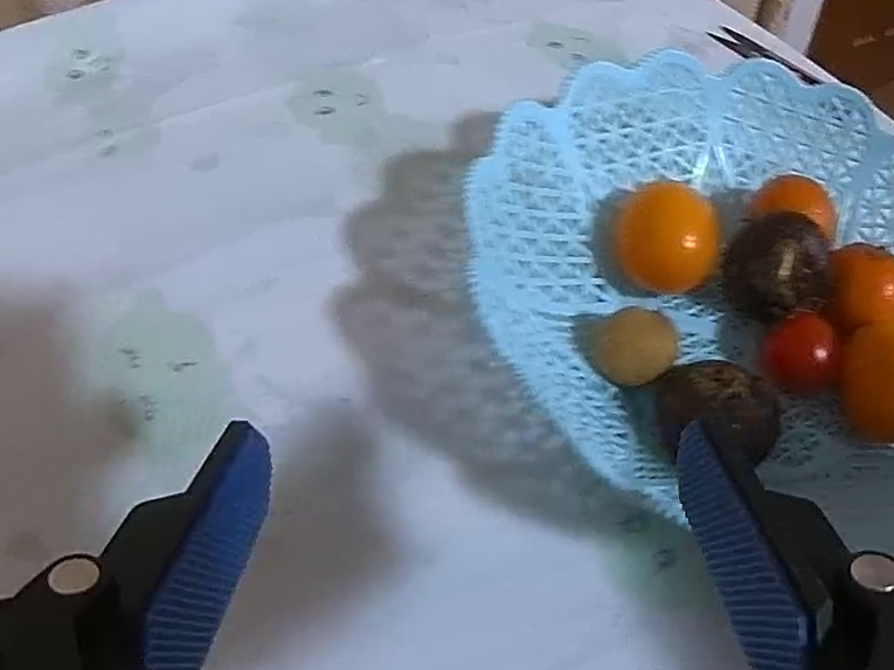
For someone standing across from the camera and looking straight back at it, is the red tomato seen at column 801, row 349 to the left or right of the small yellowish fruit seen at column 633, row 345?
left
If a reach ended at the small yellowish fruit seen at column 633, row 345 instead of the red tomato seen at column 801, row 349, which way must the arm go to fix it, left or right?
right
